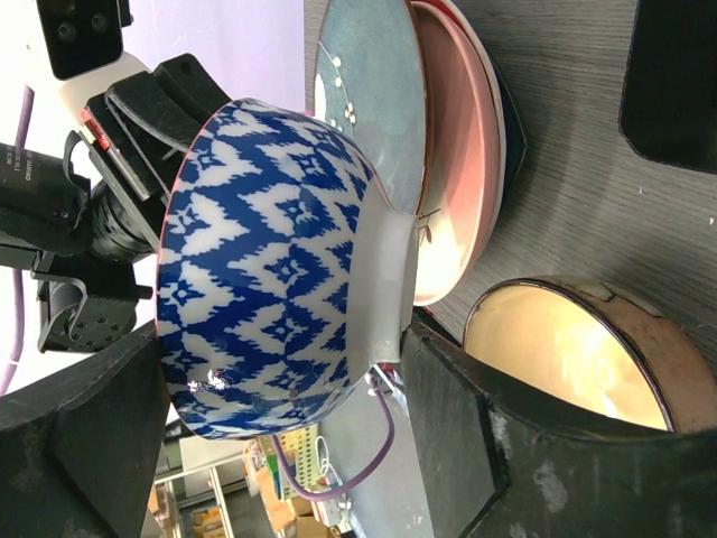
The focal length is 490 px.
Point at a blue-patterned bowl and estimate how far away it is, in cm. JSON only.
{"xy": [264, 316], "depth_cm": 12.0}
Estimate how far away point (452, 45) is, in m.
0.274
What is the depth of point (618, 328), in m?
0.195
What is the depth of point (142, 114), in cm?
21.3
